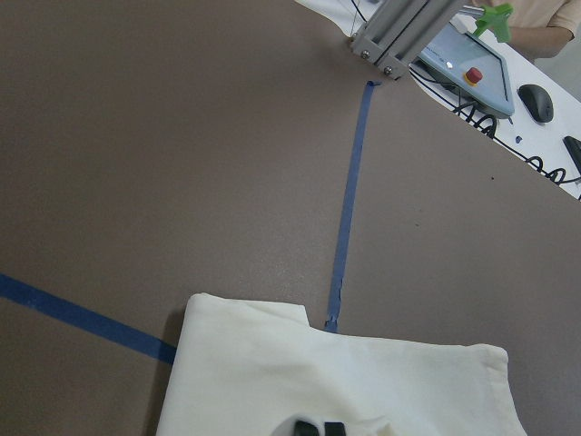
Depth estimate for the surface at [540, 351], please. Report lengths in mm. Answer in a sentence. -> Looking through the camera, the surface at [540, 351] is about 388 mm away.
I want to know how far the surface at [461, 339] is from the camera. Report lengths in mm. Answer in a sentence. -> From the lens, the surface at [461, 339] is about 342 mm away.
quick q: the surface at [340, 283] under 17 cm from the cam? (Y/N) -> N.
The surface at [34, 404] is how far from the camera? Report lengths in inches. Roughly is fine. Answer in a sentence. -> In this image, the depth of the surface at [34, 404] is roughly 7 in.
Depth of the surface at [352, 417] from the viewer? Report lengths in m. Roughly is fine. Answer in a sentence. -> The surface at [352, 417] lies at roughly 0.25 m from the camera.
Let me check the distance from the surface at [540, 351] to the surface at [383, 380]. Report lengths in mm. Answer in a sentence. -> As the crow flies, the surface at [540, 351] to the surface at [383, 380] is 199 mm.
